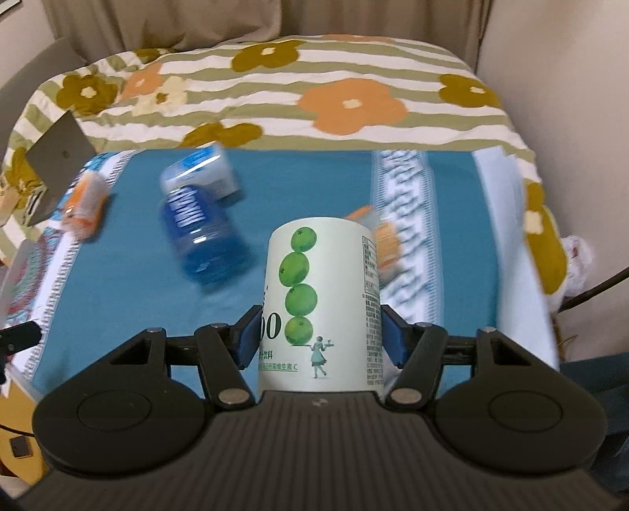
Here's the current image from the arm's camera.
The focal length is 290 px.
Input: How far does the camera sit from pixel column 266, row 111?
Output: 72 centimetres
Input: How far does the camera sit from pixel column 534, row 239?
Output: 39 centimetres
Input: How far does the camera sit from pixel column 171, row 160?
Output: 38 centimetres
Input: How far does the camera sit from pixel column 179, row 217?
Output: 25 centimetres
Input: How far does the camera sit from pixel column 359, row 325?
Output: 11 centimetres
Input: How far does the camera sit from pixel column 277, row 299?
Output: 12 centimetres
